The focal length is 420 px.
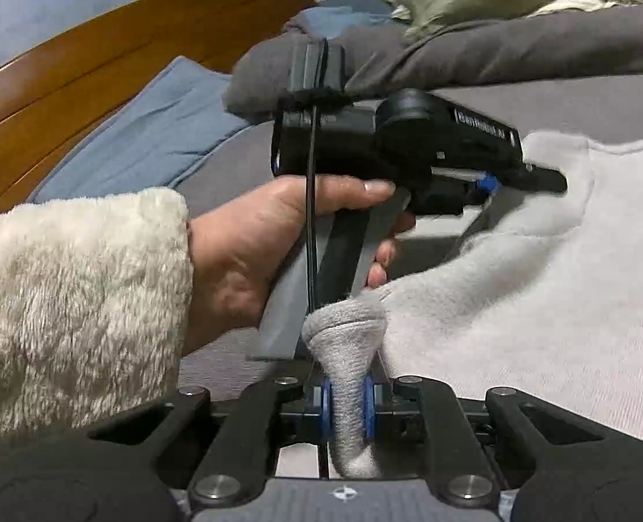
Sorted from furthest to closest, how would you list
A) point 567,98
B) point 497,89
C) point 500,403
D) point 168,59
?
point 168,59 > point 497,89 > point 567,98 > point 500,403

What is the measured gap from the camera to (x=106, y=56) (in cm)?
128.9

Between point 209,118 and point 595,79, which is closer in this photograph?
point 595,79

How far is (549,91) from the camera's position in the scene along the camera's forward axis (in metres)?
0.610

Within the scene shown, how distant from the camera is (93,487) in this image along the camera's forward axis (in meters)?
0.054

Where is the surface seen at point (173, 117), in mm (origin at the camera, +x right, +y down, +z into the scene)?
(-482, -462, 1293)

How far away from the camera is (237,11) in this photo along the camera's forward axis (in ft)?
5.463

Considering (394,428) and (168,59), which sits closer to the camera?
(394,428)

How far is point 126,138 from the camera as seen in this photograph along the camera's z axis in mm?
1229

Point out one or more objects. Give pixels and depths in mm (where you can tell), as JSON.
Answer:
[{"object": "headboard", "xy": [112, 59], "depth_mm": 1304}, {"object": "fleecy sleeve", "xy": [25, 307]}, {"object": "pale grey garment", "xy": [602, 290]}]

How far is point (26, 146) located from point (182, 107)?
551mm

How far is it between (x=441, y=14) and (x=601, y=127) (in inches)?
20.16

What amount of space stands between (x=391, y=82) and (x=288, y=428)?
2.704ft

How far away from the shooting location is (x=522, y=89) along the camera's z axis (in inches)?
25.68

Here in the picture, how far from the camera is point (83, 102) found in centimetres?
125.0

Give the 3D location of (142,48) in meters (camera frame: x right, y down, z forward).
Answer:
(-0.677, -0.789, 1.378)

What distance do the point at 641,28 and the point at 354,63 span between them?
60.1 cm

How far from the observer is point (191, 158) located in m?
1.143
